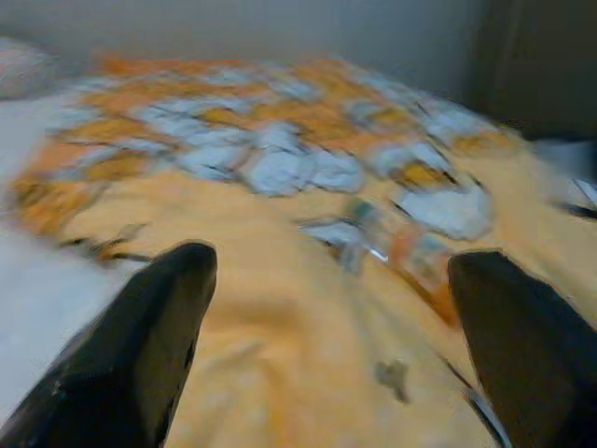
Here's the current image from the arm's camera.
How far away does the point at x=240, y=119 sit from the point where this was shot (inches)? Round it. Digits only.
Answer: 30
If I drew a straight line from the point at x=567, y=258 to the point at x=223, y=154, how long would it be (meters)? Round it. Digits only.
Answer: 0.48
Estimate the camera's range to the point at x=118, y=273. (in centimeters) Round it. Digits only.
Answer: 37
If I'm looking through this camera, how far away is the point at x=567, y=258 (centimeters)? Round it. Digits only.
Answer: 40
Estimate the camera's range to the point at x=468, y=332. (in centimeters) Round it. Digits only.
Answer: 10
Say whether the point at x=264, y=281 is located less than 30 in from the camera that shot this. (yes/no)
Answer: yes
